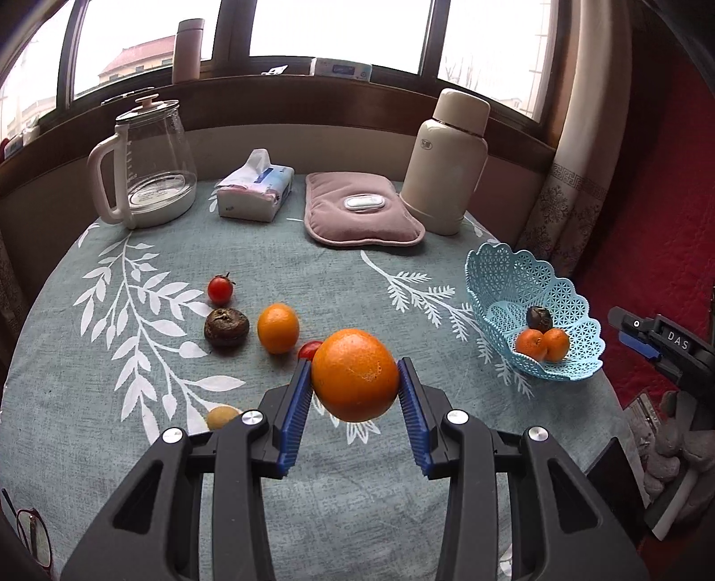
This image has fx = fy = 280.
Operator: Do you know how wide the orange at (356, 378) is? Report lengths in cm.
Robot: about 3.8 centimetres
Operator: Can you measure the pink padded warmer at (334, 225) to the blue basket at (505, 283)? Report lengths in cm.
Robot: about 25.4 centimetres
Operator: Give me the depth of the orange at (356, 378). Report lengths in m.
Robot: about 0.102 metres
